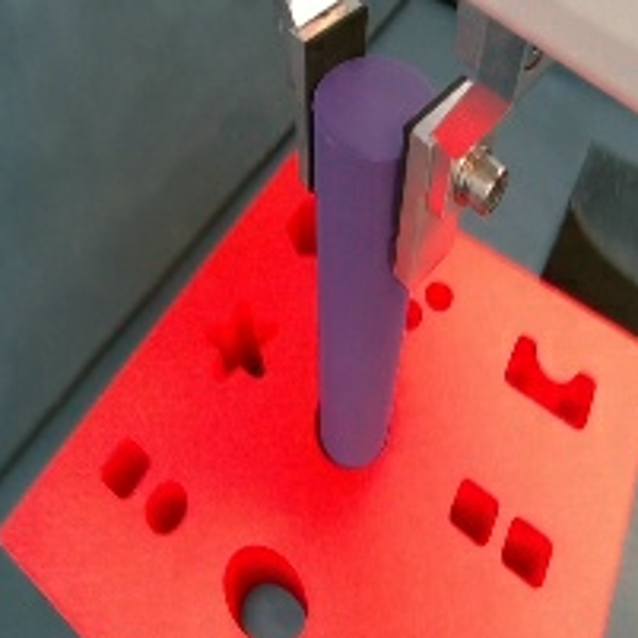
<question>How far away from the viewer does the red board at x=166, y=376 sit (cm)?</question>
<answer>Approximately 24.9 cm.</answer>
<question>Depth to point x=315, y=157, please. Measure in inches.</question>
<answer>Approximately 5.4 in.</answer>
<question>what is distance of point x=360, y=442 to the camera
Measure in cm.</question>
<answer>Approximately 21.2 cm.</answer>
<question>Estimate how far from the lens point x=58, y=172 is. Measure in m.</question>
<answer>Approximately 0.291 m.</answer>
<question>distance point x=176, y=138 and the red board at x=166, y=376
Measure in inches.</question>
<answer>Approximately 5.6 in.</answer>
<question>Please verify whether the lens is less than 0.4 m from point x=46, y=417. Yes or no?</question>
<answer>Yes.</answer>
